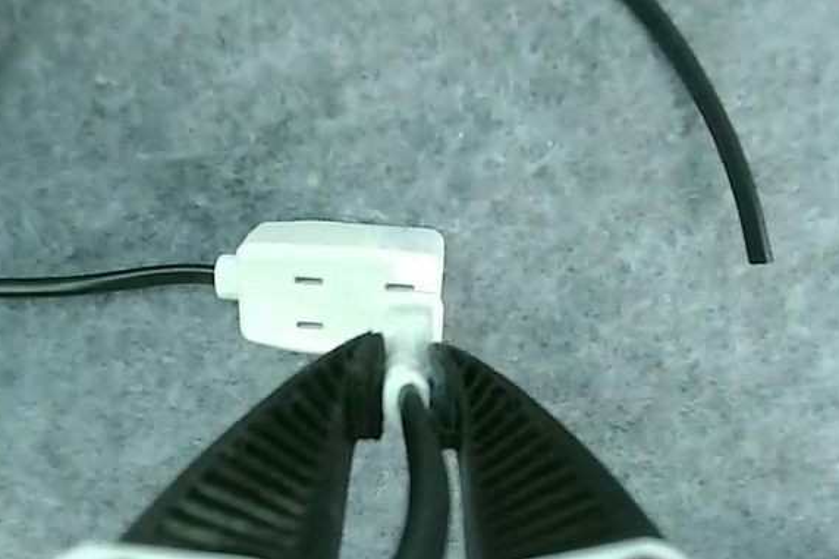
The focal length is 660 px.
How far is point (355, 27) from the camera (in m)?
0.147
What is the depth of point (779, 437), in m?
0.185
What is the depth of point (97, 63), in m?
0.152
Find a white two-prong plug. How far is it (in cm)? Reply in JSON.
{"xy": [405, 346], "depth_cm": 13.2}
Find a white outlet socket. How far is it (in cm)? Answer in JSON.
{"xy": [342, 283], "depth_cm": 15.3}
